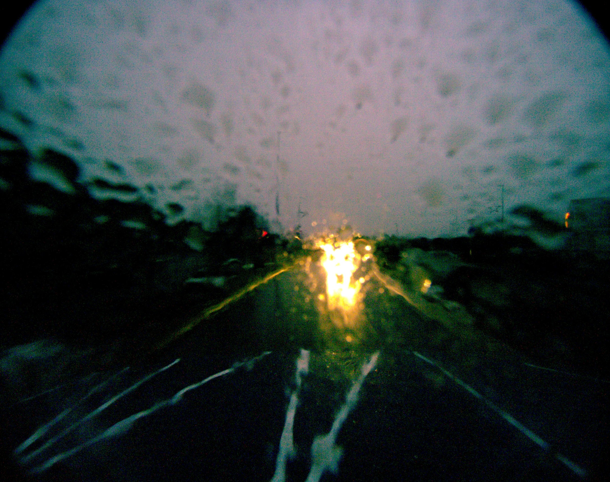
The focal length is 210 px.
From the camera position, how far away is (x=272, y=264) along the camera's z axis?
1516cm

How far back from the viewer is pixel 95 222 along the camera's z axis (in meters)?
27.9

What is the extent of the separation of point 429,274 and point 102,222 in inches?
1471

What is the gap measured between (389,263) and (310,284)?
4.94m

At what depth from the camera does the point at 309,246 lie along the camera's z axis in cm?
2479

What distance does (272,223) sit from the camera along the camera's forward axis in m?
31.2

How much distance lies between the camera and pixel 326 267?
1872 centimetres

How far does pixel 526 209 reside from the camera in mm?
54499

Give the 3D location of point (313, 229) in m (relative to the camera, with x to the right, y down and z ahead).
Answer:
(0.98, -1.94, 29.60)

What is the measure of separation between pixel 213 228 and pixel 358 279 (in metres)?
7.74

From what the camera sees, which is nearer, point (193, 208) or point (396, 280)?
point (396, 280)

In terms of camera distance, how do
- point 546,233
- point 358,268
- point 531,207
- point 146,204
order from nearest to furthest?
1. point 358,268
2. point 146,204
3. point 546,233
4. point 531,207

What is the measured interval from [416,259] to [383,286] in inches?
1169

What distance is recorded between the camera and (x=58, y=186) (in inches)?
700

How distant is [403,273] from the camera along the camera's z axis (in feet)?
29.4

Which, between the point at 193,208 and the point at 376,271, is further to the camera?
the point at 376,271

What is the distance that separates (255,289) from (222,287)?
4.45 ft

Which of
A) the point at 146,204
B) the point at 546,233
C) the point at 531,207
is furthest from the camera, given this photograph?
the point at 531,207

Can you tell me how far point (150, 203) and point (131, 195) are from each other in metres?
2.91

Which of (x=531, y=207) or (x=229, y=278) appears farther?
(x=531, y=207)

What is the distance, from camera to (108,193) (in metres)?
32.9

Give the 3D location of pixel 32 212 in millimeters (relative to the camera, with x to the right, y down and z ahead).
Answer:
(-19585, -2196, 15312)

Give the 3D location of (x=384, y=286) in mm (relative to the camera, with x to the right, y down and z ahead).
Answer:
(2867, 1565, 7814)
